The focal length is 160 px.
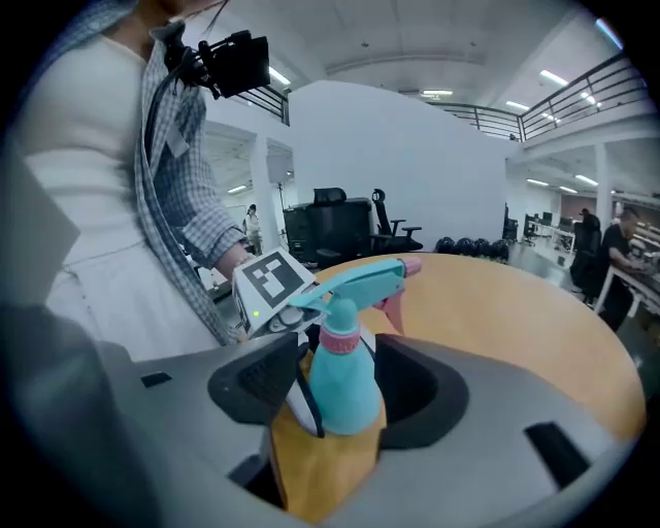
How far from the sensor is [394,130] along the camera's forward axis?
1910 mm

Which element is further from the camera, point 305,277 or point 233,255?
point 233,255

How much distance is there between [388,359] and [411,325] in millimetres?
254

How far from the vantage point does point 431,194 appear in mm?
2033

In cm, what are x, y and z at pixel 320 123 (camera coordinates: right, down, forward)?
(-22.7, -243.4, 221.3)

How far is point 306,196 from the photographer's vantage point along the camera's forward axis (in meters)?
2.671

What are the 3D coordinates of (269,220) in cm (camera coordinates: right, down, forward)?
(-109.2, -70.0, 252.3)

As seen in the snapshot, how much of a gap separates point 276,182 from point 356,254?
1598 mm

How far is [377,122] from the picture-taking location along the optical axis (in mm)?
1939

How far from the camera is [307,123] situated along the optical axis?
2279 mm

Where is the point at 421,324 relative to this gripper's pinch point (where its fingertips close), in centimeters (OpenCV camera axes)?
(18.6, 7.6, 17.1)

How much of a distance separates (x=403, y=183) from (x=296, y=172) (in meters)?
1.885

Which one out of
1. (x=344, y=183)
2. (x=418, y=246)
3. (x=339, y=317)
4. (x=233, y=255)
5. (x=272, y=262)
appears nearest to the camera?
(x=339, y=317)

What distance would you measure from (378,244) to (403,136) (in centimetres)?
184.0

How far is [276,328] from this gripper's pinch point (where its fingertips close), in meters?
0.057

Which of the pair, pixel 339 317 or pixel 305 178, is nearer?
pixel 339 317

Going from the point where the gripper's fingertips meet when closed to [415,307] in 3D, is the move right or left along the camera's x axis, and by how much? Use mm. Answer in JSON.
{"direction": "right", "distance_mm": 197}

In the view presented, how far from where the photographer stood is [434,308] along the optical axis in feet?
1.025

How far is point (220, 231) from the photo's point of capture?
0.712 feet

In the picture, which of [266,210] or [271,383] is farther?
[266,210]

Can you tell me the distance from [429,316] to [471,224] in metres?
2.666

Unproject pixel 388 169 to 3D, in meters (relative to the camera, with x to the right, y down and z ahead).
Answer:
(0.854, -1.410, 2.129)

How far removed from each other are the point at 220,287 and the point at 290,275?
2540 millimetres

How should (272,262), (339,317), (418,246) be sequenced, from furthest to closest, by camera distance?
1. (418,246)
2. (272,262)
3. (339,317)

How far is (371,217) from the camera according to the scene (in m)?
2.054

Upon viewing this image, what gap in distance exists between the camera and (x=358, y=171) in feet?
7.475

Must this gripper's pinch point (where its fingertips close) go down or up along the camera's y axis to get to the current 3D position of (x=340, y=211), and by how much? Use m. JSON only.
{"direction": "up", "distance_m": 0.569}
